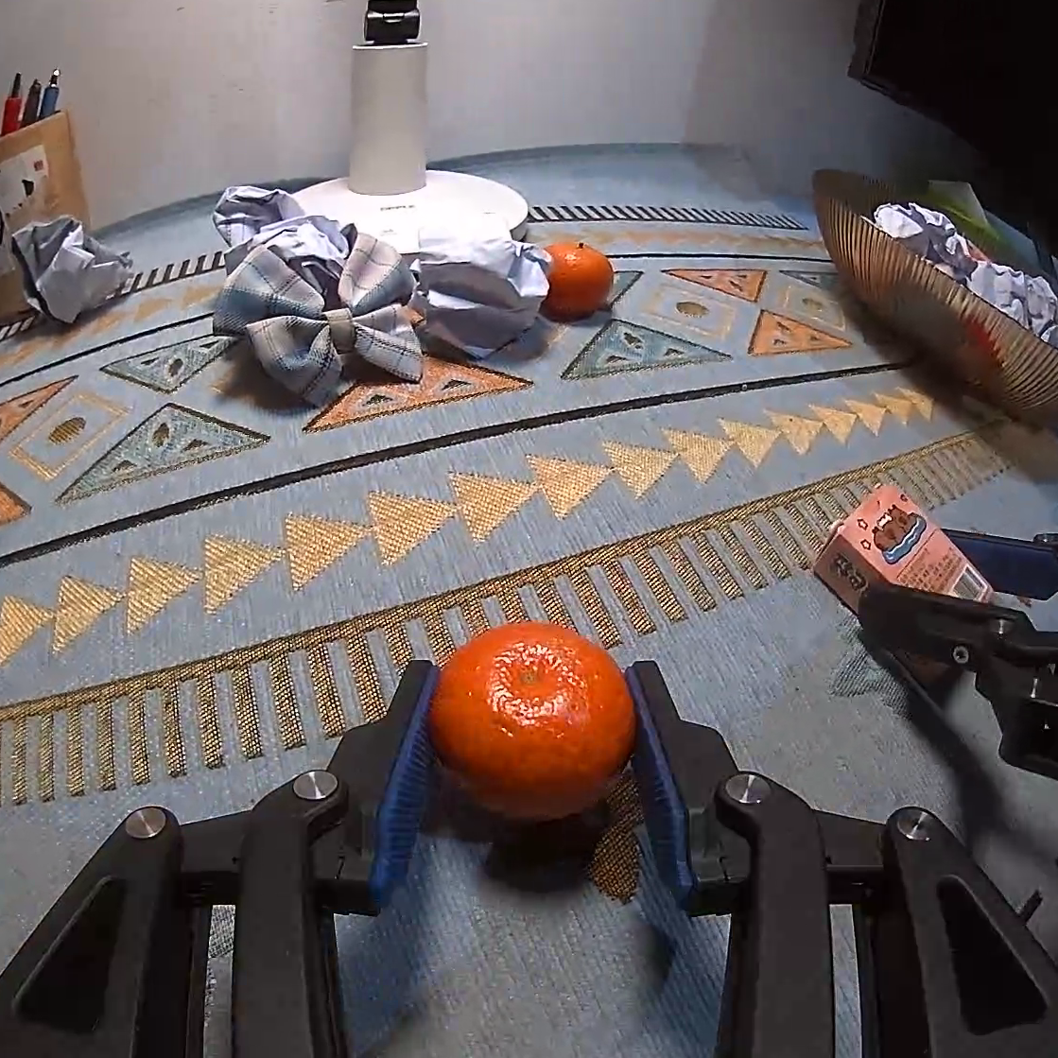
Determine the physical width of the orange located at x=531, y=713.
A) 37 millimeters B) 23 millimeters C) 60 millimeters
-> A
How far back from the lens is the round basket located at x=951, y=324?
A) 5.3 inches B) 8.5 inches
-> B
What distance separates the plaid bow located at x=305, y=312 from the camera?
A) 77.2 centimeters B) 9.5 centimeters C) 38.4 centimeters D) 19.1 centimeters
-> D
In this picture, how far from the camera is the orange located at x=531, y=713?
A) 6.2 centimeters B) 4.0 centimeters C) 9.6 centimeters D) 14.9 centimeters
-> C
